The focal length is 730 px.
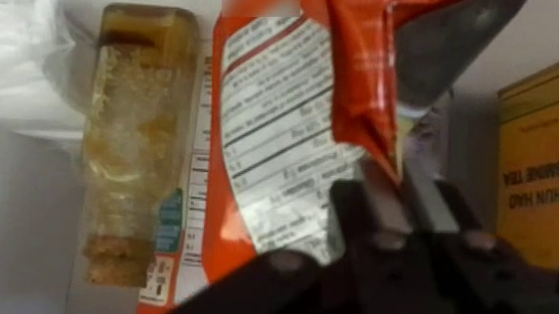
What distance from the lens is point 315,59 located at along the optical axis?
0.178m

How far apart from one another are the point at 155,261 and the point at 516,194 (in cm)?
17.8

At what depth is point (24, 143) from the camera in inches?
17.21

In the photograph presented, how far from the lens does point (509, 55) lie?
0.338 metres

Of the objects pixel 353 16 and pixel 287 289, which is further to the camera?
pixel 353 16

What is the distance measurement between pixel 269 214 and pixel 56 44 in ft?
0.564

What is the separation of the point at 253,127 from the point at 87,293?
0.333 meters

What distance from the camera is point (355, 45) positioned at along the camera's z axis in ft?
0.521

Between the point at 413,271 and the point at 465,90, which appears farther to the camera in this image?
the point at 465,90

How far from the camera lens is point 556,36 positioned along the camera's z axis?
0.309 m

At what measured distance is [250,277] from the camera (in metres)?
0.117

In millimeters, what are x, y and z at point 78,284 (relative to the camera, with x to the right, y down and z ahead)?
(-135, 85, 486)

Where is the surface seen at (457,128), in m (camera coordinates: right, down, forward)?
(0.101, -0.016, 0.419)

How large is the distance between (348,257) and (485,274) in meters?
0.024

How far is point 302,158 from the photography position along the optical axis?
0.179 meters

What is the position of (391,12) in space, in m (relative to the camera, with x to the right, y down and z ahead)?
(0.024, -0.032, 0.159)

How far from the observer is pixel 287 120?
18.2 cm

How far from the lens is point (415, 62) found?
172 mm

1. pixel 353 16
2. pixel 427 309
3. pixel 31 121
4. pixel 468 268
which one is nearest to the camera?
pixel 427 309

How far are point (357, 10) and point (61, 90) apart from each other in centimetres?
21.3

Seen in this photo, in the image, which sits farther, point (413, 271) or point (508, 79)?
point (508, 79)

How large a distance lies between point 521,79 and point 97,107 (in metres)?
0.209

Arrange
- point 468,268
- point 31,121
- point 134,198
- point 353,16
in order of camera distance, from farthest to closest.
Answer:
point 31,121
point 134,198
point 353,16
point 468,268
